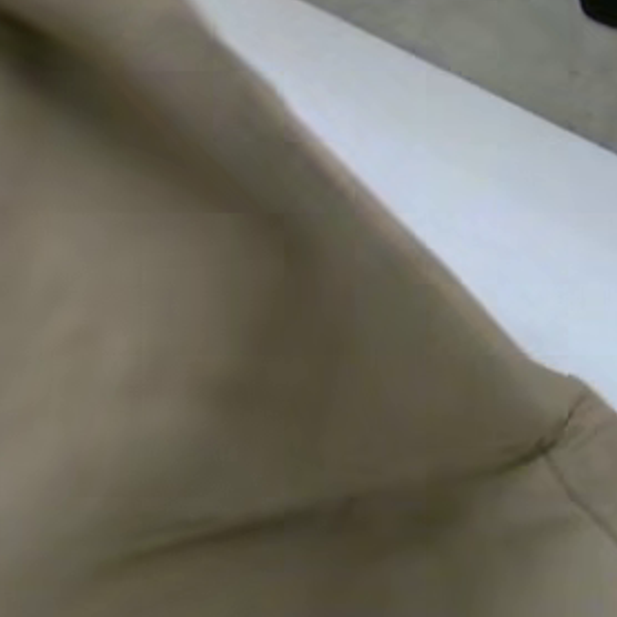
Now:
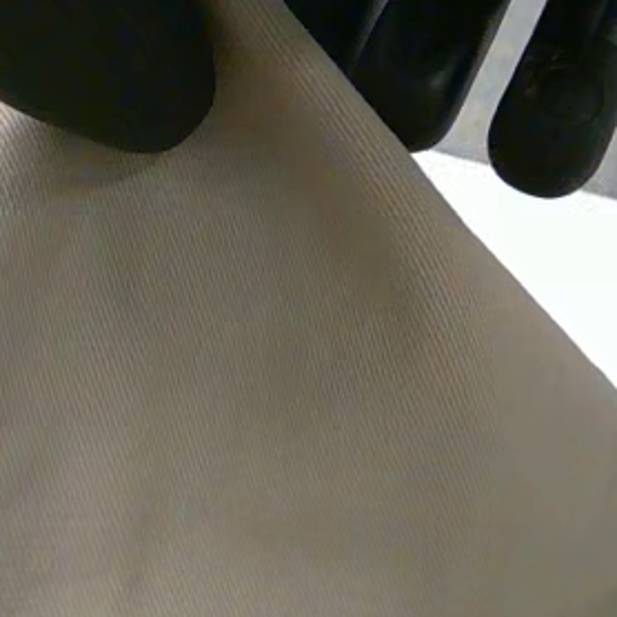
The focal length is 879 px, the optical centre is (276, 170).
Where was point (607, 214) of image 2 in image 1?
[584, 158]
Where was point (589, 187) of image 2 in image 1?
[584, 130]
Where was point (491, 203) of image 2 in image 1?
[491, 126]
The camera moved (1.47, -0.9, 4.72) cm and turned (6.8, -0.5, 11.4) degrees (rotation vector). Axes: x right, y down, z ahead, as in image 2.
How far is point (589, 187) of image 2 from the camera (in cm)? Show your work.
Same point in image 1: (584, 130)
Lens distortion: small
Without the rotation = (584, 130) rotated by (-6.8, 0.5, -11.4) degrees = (588, 173)
Disparity in y = 173 - 187 = -14 px
Pixels from centre = 173 - 170 = 3 px
Depth = (focal length * move down - pixels from centre * move ahead) / disparity = (879 * (-0.9) - 3 * 4.72) / (-14) = (-791.1 - 14.16) / (-14) = -805.26 / (-14) = 57.5 cm
